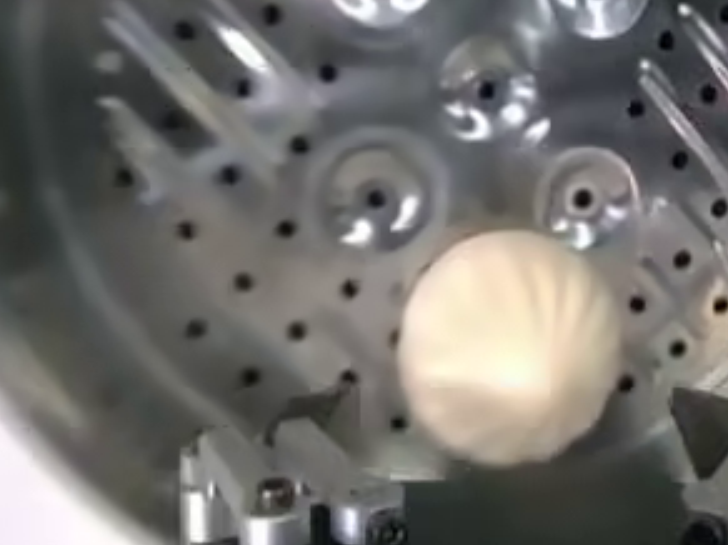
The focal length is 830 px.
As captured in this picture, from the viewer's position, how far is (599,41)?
0.887 feet

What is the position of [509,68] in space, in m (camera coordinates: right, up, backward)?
(0.049, 0.069, -0.272)

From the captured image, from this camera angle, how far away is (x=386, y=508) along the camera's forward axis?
0.494ft

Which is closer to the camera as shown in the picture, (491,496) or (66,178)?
(491,496)

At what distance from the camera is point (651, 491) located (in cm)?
16.2

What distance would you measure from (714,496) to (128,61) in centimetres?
20.7

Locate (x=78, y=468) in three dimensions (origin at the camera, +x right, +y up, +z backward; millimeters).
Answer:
(-73, -51, -233)

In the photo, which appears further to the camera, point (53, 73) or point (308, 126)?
point (308, 126)

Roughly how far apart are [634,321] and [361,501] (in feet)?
0.582

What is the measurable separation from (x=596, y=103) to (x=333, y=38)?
9.2 cm

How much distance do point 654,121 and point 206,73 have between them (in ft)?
0.498

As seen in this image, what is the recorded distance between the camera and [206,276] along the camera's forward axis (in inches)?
11.11

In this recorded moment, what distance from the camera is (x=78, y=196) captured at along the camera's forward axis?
26.0 centimetres

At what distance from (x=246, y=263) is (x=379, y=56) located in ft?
0.266

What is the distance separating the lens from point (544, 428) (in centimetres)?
25.9

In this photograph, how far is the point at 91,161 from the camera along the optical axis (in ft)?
0.862

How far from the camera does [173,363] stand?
27.7 cm

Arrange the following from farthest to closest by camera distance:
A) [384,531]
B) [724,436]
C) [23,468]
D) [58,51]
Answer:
[23,468] → [58,51] → [724,436] → [384,531]

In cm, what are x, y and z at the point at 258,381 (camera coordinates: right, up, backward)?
(-3.5, -3.7, -29.6)

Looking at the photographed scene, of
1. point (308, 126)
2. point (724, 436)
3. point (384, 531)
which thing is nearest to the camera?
point (384, 531)

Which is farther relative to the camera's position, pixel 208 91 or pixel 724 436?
pixel 208 91

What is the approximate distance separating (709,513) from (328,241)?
0.547 feet

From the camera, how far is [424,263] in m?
0.288
